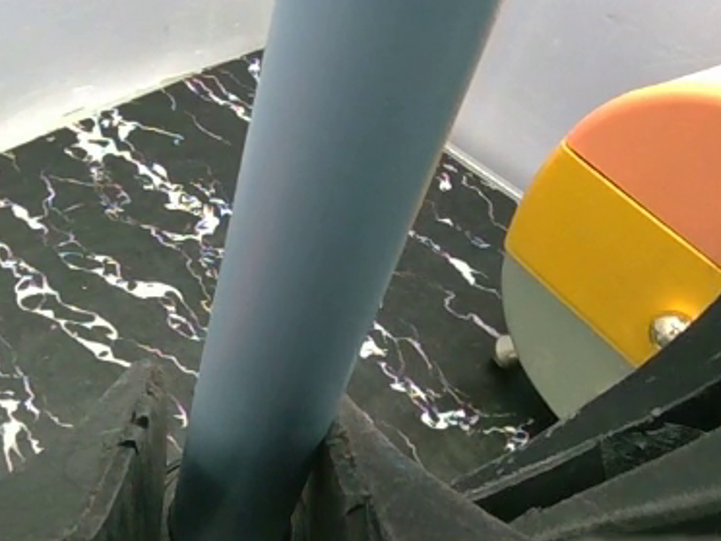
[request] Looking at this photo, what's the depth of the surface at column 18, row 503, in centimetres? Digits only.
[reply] 7.9
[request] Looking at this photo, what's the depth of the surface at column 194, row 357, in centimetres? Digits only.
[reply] 52.4
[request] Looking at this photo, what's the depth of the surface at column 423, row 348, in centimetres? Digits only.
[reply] 58.5
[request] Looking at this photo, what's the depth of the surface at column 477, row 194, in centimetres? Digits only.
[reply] 72.4
